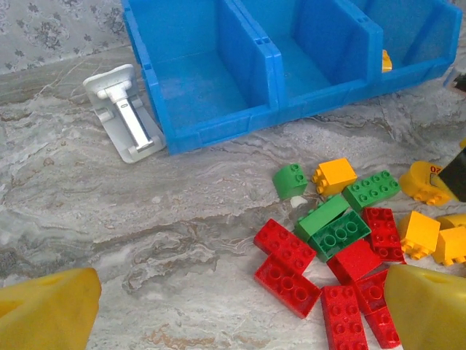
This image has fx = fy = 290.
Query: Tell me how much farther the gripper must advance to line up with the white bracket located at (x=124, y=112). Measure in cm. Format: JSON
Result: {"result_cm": 29.3}
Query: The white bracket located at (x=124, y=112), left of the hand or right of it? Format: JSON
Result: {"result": "left"}
